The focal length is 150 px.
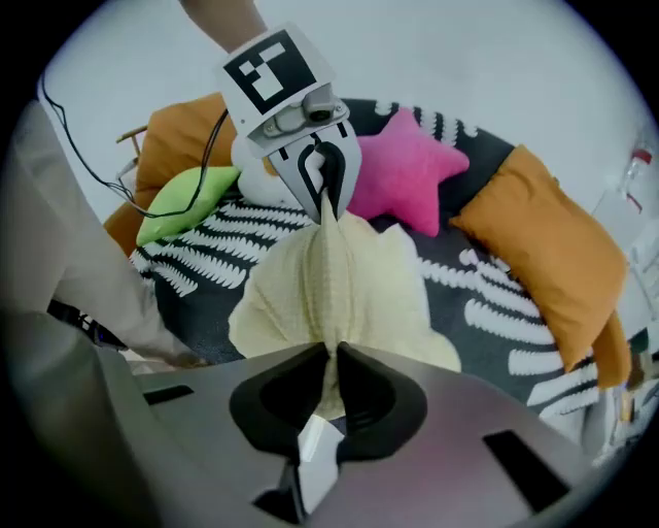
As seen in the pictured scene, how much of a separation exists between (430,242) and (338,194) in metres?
0.267

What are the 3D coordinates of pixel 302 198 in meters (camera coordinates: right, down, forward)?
(-0.033, -0.075, 0.170)

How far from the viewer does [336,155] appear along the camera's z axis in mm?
157

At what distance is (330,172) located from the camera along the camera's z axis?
18.6 centimetres

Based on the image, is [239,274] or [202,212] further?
[202,212]

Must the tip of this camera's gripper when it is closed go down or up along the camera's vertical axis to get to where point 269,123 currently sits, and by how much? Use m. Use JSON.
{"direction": "up", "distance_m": 0.186}

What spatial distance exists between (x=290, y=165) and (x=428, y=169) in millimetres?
307

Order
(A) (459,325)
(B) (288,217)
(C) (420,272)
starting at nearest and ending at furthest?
(A) (459,325)
(C) (420,272)
(B) (288,217)

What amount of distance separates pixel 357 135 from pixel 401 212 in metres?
0.289

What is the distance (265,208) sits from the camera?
0.426m

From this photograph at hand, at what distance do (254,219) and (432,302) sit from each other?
0.448 m

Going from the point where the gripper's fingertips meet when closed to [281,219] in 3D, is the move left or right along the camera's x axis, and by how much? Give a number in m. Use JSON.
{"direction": "left", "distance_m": 0.120}

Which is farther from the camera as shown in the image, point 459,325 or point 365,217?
point 365,217

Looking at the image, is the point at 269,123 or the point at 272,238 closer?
the point at 269,123

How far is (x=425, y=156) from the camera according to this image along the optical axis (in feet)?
0.885

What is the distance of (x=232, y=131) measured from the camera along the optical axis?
39.1 cm

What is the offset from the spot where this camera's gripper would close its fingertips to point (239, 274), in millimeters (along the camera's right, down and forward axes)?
(-170, -32, 170)

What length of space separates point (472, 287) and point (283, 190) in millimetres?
529

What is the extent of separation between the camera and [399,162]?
28.3 cm

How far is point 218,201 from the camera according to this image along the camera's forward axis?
0.457 m

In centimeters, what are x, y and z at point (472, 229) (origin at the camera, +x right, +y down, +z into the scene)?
(36.4, -8.9, 31.5)

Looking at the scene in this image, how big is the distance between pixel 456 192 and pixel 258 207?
2.005ft

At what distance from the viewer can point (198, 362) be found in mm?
182

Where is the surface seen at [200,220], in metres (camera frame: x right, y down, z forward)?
(-0.400, -0.134, 0.387)

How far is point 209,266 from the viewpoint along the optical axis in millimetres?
288

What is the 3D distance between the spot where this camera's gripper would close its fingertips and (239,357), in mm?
176

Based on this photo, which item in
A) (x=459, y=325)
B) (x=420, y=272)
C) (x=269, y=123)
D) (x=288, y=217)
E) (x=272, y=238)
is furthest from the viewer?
(x=288, y=217)
